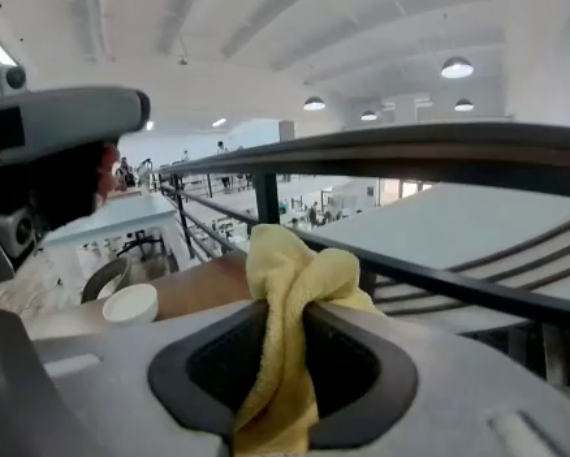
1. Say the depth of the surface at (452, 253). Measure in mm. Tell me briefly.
The camera is separated from the surface at (452, 253) by 1341 mm.
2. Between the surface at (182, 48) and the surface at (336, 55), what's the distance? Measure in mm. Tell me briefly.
distance from the surface at (182, 48) to the surface at (336, 55) is roughly 3367 mm
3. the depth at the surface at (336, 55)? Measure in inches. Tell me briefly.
Relative to the camera, the surface at (336, 55) sits at a depth of 136.4 in.
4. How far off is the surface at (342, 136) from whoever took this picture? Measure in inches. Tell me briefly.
Along the camera's viewing axis, the surface at (342, 136) is 11.4 in out.
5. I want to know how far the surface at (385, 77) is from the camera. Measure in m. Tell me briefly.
Relative to the camera, the surface at (385, 77) sits at a depth of 4.139 m.
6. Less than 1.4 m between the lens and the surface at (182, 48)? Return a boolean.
false
